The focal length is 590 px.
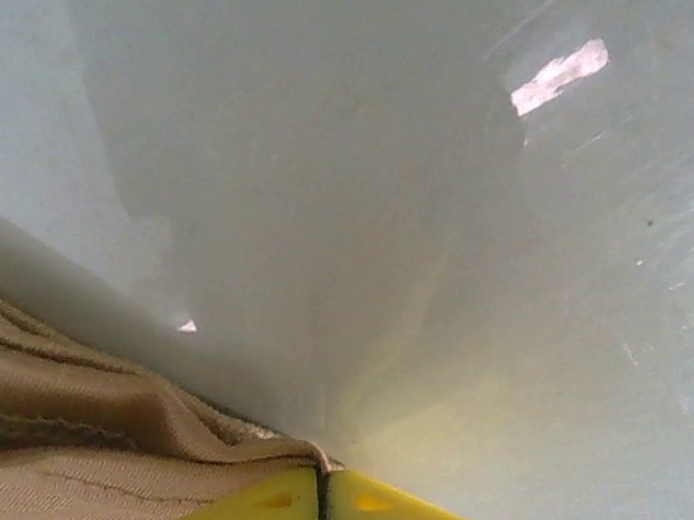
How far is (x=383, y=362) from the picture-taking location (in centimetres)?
8.4

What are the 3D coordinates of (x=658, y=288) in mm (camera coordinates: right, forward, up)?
(41, 79, -4)

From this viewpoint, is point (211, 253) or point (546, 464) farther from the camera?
point (546, 464)

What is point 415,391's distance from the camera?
3.50 inches

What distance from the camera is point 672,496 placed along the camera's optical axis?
11.4 centimetres

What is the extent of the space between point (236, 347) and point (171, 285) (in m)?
0.014

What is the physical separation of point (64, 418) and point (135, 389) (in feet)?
0.043

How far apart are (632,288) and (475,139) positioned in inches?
1.28

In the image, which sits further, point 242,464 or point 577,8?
point 242,464

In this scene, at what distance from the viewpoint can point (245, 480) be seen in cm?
9.7

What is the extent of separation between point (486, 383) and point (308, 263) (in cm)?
3.5

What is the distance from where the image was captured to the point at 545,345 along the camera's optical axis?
0.277 feet

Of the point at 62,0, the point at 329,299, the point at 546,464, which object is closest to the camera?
the point at 62,0

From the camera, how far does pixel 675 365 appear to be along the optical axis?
89mm

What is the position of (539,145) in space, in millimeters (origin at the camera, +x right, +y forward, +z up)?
(20, 64, 12)

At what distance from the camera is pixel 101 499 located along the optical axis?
9.3 centimetres

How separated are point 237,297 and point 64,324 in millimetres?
24

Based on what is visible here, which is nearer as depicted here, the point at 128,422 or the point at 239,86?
the point at 239,86

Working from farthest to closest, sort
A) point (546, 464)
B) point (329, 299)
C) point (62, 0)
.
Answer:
point (546, 464), point (329, 299), point (62, 0)

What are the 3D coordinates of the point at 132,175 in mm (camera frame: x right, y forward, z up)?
(-23, 63, 9)

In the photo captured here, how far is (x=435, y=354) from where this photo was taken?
0.275 feet

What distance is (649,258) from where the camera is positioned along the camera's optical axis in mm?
75
